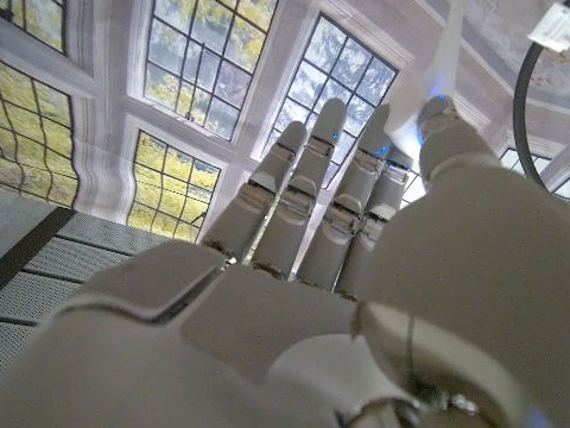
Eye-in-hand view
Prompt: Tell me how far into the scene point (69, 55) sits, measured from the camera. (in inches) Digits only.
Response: 20.3

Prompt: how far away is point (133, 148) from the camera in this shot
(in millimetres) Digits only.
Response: 613

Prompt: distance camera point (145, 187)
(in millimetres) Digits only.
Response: 693

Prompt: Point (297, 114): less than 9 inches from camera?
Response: No.

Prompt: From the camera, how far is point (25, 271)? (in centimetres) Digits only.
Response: 125.9

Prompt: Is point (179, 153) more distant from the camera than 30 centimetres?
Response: Yes.

